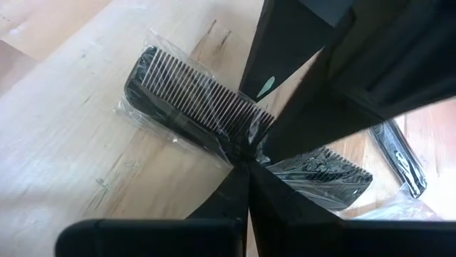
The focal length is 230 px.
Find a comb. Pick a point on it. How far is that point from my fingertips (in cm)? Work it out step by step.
Where the fingertips would meet: at (250, 171), depth ≈ 11.0 cm
Comb: at (173, 93), depth ≈ 9.6 cm
Forward = object depth - fingertip depth = 9.6 - 11.0 = -1.4 cm
Right of the fingertips ≈ -3.3 cm
Down from the fingertips ≈ -3.5 cm
Distance = sqrt(forward^2 + right^2 + down^2) = sqrt((-1.4)^2 + (-3.3)^2 + (-3.5)^2) = 5.0 cm
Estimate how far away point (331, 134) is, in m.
0.08
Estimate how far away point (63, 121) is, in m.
0.08
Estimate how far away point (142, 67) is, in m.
0.09
